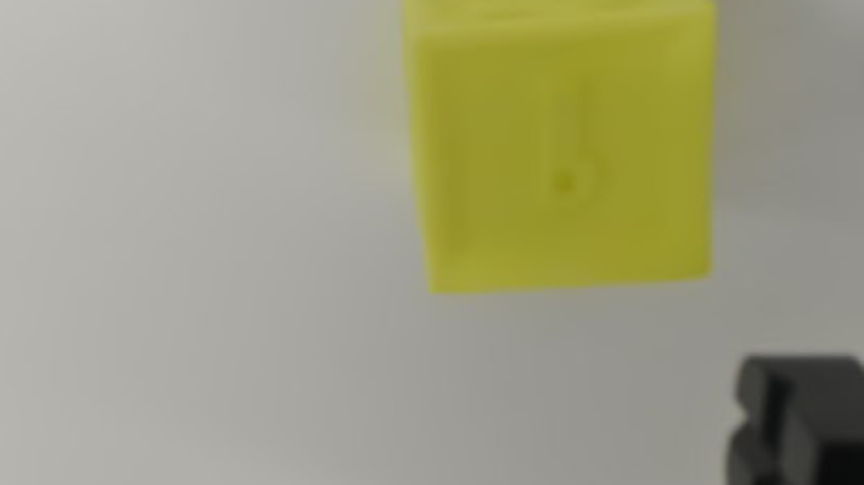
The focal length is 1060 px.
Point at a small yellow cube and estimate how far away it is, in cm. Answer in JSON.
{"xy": [563, 72], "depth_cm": 19.9}
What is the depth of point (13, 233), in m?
0.261
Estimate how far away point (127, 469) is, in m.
0.279
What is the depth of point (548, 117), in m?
0.201
